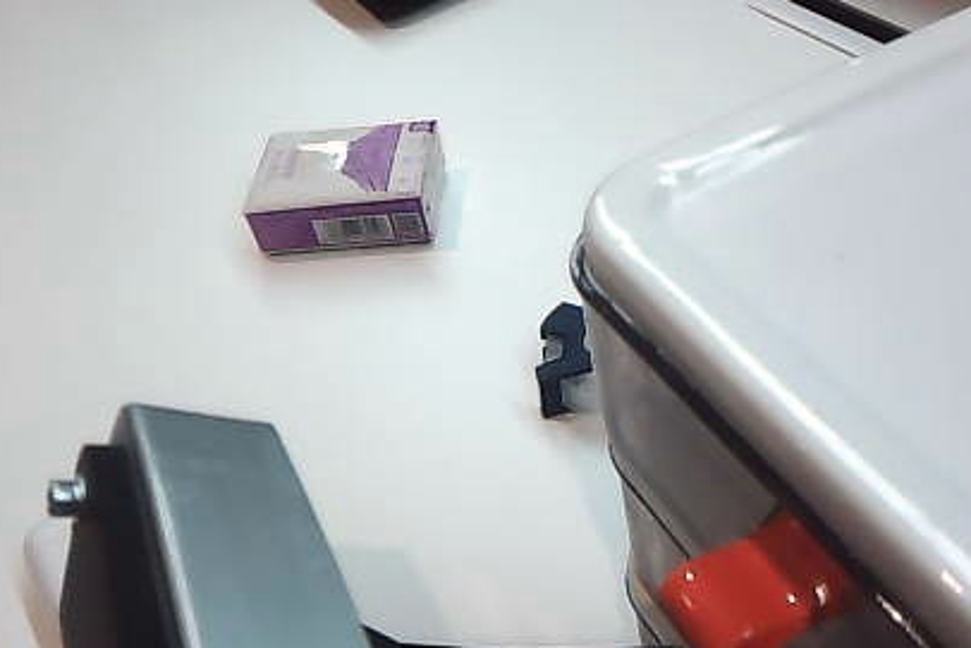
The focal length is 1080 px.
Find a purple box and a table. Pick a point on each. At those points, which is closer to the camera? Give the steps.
Purple box: pixel (347, 194), depth ≈ 43.6 cm
Table: pixel (20, 240), depth ≈ 51.0 cm
Compare the depths: 43.6 < 51.0
Answer: purple box
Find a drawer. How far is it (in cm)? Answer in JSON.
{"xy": [950, 312], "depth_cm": 15.3}
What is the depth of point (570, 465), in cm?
35.3
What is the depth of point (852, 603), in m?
0.144
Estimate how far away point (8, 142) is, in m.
0.582
